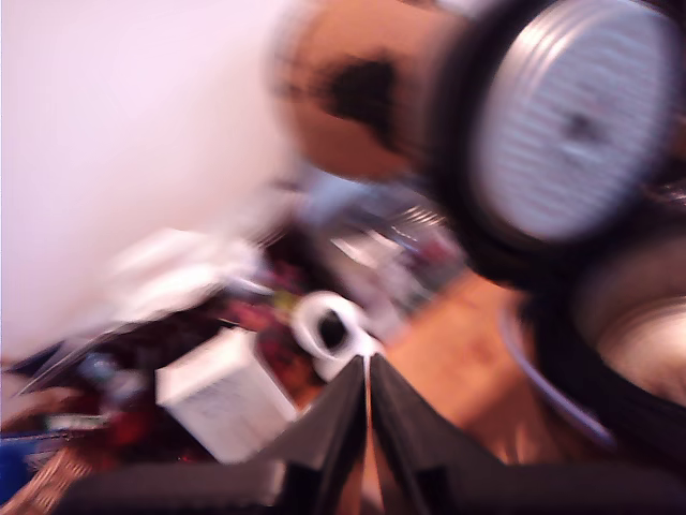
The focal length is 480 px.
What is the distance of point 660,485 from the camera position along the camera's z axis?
0.05 m

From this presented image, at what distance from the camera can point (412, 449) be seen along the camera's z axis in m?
0.08

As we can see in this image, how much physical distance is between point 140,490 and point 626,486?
0.05 meters

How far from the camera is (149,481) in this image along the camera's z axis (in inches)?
2.22

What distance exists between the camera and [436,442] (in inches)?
3.34

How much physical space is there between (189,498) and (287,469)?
0.01 metres

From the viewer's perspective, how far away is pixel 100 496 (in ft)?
0.18

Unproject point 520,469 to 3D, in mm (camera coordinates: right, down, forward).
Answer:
(20, 25, 57)

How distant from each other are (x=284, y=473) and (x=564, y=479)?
0.03 m

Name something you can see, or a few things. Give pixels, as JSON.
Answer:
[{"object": "white box", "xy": [225, 397]}]

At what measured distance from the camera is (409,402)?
0.330ft

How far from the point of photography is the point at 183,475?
0.188ft

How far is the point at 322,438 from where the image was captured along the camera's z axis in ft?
0.29

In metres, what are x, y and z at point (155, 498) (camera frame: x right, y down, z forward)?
(-0.021, 0.027, 0.054)
